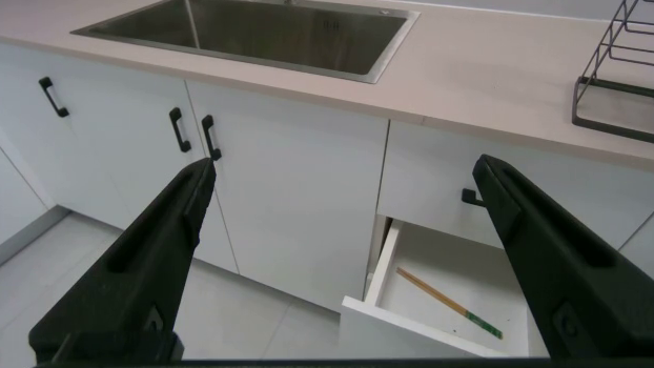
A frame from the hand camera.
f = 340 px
Q: Estimate how far the pulled-out white drawer at 408,331 lies from pixel 603,146 in the physical scene. A rough figure will do.
A: 360 millimetres
Q: Estimate how far pixel 483,236 lies from pixel 195,126 in the physical scene. A rough figure will do.
A: 586 millimetres
Q: Estimate how far pixel 419,318 lies from pixel 465,328 in the physical scene. A rough figure will do.
A: 91 millimetres
